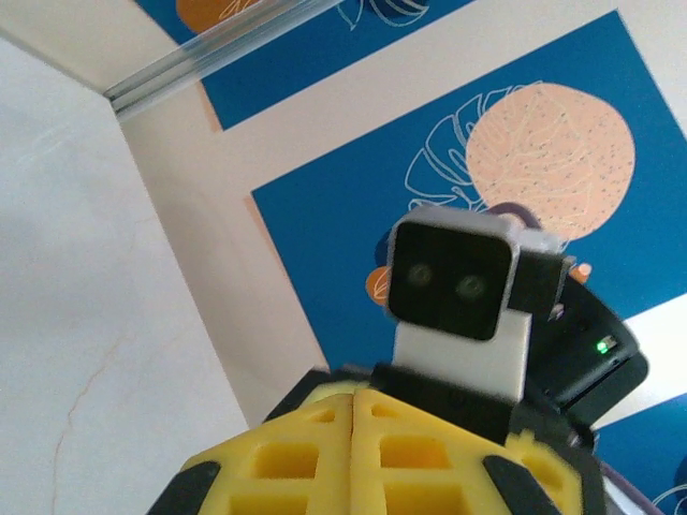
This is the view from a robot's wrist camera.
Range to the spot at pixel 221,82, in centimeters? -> About 68.8 centimeters from the camera.
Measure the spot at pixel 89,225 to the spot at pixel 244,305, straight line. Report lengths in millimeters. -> Straight line: 264 millimeters.
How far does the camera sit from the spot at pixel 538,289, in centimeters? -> Looks like 13.5 centimeters.
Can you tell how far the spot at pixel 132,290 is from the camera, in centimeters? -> The spot at pixel 132,290 sits about 48.7 centimeters away.
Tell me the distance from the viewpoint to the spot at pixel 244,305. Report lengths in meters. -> 0.670 meters or so.
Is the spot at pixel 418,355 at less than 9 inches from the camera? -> yes
